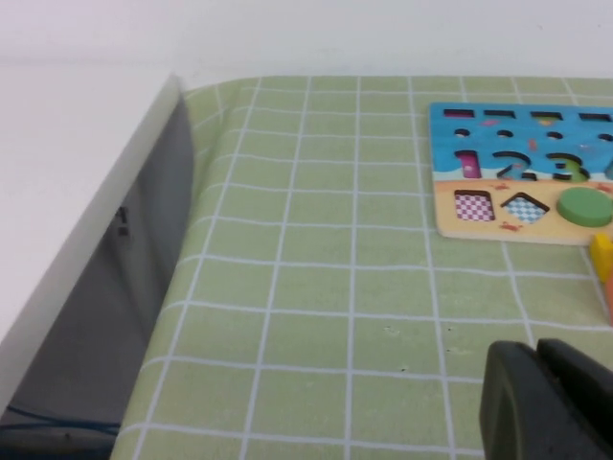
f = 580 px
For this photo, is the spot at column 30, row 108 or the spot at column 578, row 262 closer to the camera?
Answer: The spot at column 578, row 262
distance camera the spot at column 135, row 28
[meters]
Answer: 0.560 m
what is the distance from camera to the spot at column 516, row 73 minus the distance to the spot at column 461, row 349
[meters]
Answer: 0.256 m
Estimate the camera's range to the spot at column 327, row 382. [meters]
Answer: 0.293 m
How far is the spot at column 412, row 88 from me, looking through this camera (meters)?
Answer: 0.543 m
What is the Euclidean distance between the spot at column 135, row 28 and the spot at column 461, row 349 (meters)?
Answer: 0.437 m
